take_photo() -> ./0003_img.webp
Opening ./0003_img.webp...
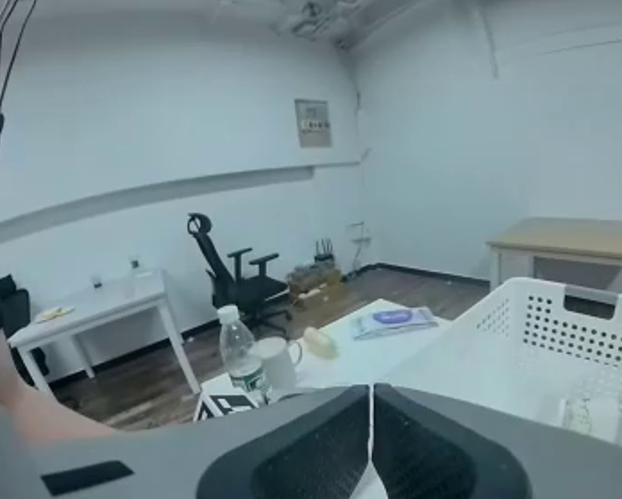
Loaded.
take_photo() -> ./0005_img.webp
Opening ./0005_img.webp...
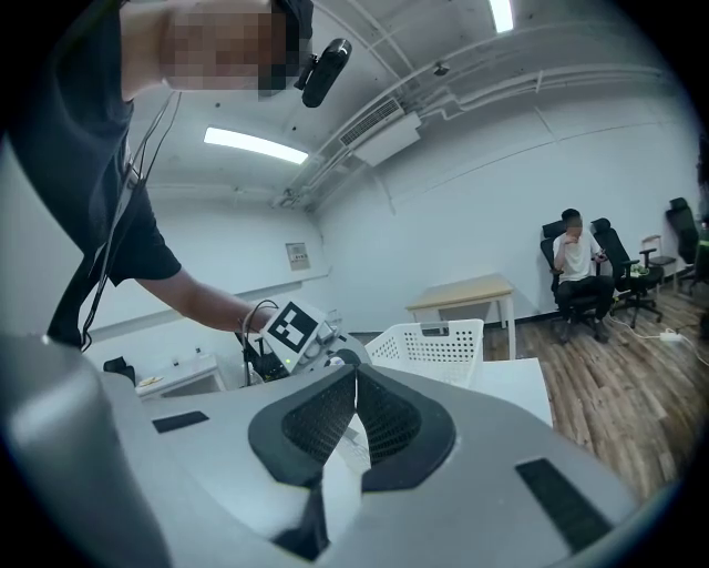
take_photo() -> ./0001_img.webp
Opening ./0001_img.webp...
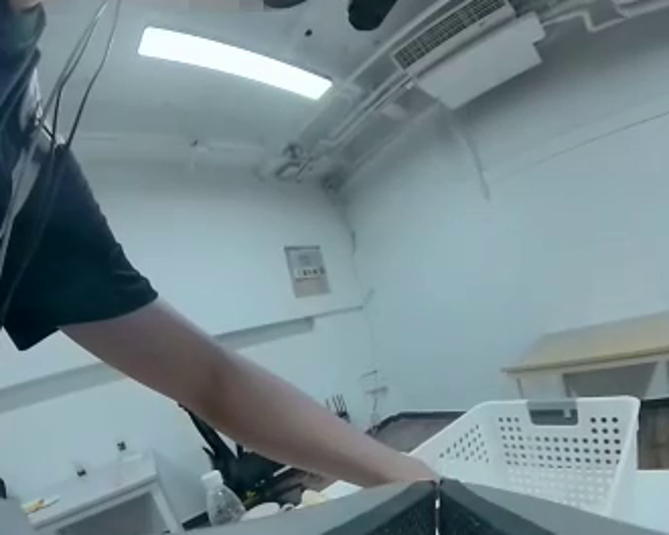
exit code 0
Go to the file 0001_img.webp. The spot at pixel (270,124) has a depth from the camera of 10 ft.
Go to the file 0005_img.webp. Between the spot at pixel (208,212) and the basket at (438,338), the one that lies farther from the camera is the spot at pixel (208,212).
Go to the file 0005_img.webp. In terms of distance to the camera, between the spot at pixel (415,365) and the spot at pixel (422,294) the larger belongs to the spot at pixel (422,294).
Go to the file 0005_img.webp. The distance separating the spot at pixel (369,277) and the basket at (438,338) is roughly 9 ft.
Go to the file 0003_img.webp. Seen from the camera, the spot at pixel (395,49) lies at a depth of 8 ft.
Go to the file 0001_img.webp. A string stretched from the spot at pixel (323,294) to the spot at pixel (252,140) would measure 6 ft.
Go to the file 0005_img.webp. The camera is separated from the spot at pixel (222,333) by 7 ft.
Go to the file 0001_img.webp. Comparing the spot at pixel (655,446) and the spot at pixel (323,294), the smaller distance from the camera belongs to the spot at pixel (655,446).
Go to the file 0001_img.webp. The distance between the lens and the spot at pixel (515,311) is 7 ft.
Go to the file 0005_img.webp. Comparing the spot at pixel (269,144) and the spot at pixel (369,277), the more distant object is the spot at pixel (369,277).
